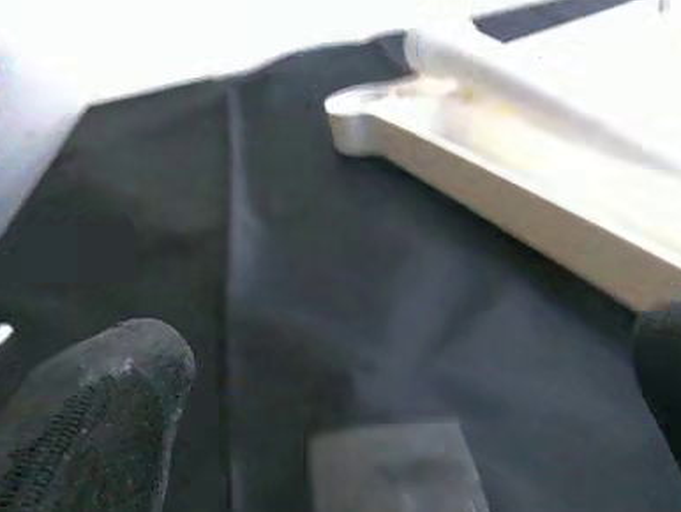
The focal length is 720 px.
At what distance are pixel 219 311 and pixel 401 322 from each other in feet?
0.314

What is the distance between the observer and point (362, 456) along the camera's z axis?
241 millimetres

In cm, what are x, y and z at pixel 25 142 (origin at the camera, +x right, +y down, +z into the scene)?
(-35.1, -12.8, 80.8)

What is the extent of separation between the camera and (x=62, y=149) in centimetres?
68.1

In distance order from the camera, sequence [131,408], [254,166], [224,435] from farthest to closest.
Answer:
[254,166]
[224,435]
[131,408]

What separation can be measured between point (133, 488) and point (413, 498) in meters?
0.154

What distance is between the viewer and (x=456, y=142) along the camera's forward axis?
1.419ft

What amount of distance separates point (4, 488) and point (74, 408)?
0.011 meters

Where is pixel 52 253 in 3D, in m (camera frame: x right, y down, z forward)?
(-0.184, -0.002, 0.464)

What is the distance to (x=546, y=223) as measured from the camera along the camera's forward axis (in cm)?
32.7

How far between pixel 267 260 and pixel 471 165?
121 mm

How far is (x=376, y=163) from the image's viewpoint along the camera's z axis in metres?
0.482

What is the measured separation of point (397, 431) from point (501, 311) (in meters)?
0.083

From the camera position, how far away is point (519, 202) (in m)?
0.341

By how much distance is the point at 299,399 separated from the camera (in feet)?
0.907

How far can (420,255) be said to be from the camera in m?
0.361

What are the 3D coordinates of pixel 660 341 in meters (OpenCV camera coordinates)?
(0.040, 0.011, 0.089)

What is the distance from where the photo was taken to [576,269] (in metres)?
0.314

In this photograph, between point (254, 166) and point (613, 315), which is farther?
point (254, 166)

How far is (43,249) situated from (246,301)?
189 millimetres

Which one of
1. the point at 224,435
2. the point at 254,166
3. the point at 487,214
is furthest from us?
the point at 254,166

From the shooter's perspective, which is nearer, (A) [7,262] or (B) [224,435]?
(B) [224,435]

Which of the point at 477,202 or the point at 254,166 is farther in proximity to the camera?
the point at 254,166
